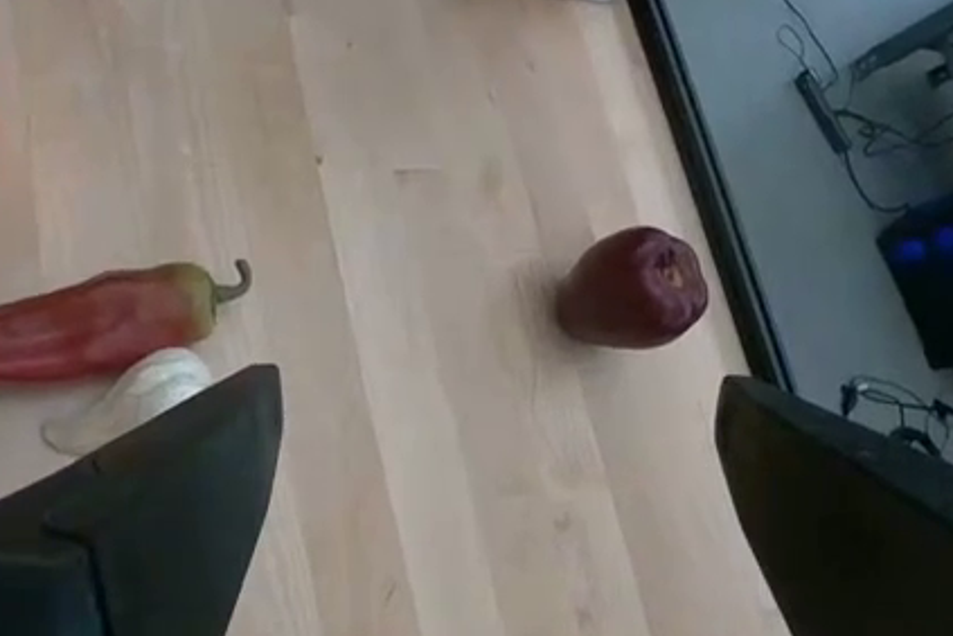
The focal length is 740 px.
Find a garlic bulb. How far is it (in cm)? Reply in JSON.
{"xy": [156, 384], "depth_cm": 28.8}
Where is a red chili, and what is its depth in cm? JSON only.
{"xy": [77, 332], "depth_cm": 28.9}
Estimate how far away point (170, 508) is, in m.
0.07
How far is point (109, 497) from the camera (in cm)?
6.5
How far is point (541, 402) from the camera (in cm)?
42.9
